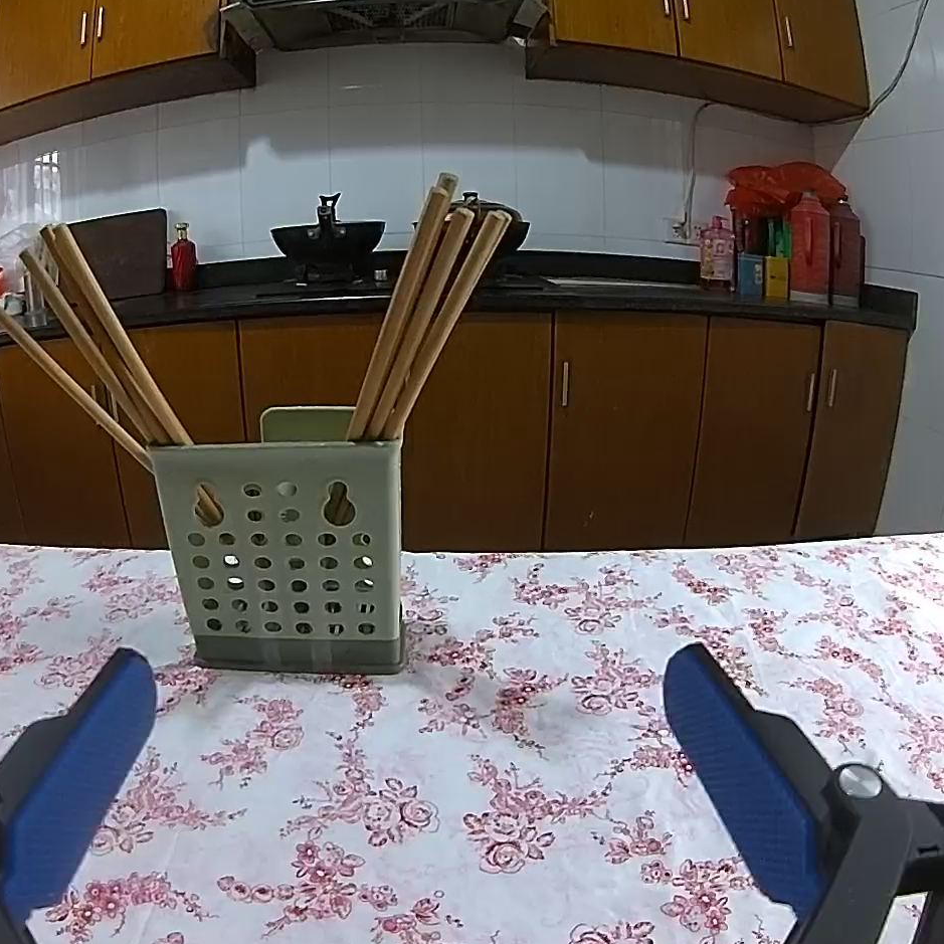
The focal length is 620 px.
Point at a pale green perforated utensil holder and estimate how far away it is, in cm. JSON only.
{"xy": [282, 588], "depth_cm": 33.8}
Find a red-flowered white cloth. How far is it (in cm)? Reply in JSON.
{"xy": [444, 897], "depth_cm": 21.2}
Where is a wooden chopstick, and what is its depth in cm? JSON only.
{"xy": [495, 224], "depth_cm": 23.5}
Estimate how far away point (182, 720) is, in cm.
31.1
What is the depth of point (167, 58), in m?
1.341
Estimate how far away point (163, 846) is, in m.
0.228
